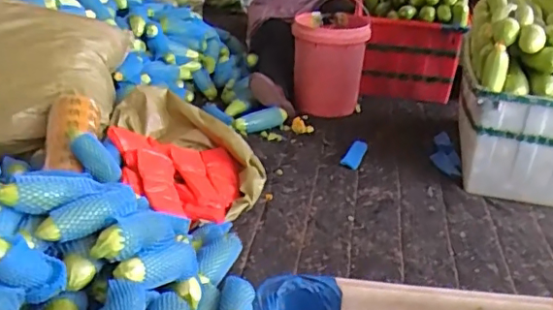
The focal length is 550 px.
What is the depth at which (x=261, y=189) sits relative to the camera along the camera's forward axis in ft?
5.314

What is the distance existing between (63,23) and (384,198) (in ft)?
3.846

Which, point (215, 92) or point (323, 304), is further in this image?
point (215, 92)

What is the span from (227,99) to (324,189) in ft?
2.507

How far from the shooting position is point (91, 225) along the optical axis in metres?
1.012

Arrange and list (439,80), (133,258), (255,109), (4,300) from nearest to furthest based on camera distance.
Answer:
(4,300) < (133,258) < (255,109) < (439,80)

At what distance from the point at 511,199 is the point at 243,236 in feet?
2.785

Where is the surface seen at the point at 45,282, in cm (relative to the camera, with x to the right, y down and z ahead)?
(-37.6, 20.7, 89.7)

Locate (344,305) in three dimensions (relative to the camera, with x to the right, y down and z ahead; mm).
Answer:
(96, 211, 773)

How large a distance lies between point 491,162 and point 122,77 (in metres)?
1.220

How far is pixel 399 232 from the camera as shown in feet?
4.901

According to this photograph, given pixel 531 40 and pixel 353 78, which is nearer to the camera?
pixel 531 40

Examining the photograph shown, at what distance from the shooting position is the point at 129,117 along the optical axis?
1.779 meters

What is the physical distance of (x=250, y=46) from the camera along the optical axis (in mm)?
2609

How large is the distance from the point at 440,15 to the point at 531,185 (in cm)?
87.9

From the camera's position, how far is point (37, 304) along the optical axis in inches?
36.47

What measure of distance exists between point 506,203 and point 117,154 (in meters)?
1.158

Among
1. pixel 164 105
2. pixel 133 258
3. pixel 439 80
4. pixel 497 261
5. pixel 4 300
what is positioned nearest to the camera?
pixel 4 300

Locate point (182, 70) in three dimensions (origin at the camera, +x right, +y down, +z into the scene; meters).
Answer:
(-0.367, -0.333, 2.168)

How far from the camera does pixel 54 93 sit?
1645mm

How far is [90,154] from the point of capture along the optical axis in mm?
1392

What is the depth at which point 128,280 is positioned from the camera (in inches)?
39.06

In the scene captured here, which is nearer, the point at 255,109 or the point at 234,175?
the point at 234,175
